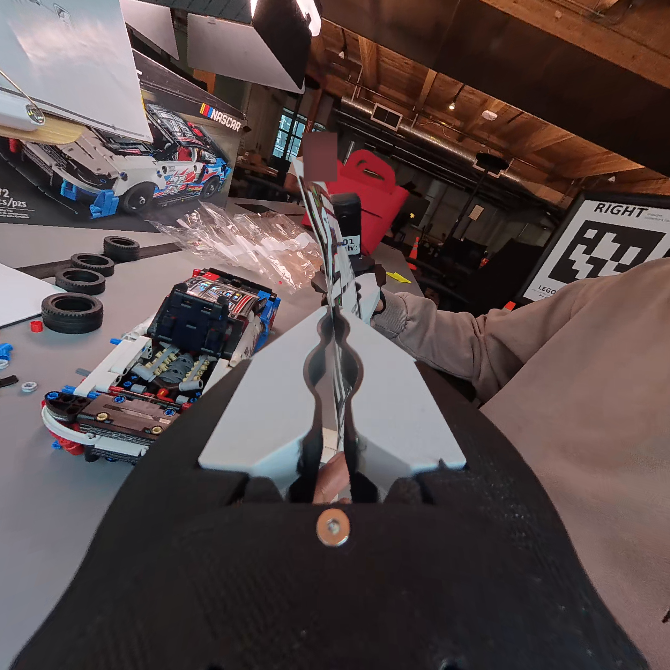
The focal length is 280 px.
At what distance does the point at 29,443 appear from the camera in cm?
17.8

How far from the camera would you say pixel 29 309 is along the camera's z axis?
0.872 ft

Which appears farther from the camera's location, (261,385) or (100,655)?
(261,385)

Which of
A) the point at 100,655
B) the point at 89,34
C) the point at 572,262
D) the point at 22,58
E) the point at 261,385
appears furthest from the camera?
the point at 572,262

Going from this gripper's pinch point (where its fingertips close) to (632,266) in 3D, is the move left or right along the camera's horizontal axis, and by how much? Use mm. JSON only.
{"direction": "right", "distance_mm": 652}

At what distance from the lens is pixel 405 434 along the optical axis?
0.235 ft

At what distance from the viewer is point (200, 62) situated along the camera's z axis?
0.523 metres

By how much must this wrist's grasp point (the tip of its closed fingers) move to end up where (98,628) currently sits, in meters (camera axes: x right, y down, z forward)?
(-0.033, 0.055, -0.113)

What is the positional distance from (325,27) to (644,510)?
23.710 ft

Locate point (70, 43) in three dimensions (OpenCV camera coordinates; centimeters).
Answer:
(-25.1, -27.6, 26.6)

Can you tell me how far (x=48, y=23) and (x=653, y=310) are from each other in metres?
0.633

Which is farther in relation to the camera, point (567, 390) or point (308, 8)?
point (308, 8)

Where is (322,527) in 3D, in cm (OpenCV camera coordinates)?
(-0.2, 3.5, 5.1)

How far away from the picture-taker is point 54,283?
315 millimetres

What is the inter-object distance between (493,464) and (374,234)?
1.049 meters

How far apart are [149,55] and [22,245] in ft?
1.343

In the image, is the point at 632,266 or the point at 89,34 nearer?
the point at 89,34

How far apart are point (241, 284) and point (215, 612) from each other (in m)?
0.359

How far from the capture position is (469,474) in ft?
0.206

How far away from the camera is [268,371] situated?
91mm

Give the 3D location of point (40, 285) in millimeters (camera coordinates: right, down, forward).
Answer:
(-313, -52, 299)

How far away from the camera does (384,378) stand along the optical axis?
0.089 metres

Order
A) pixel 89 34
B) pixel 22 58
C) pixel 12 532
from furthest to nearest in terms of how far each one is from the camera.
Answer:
1. pixel 89 34
2. pixel 22 58
3. pixel 12 532

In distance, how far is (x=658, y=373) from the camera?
0.252 metres

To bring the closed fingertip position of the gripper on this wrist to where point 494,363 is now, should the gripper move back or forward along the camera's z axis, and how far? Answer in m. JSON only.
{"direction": "forward", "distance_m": 0.302}

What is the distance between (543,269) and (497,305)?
47.5 cm

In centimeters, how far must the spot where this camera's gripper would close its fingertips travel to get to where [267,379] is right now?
7.4
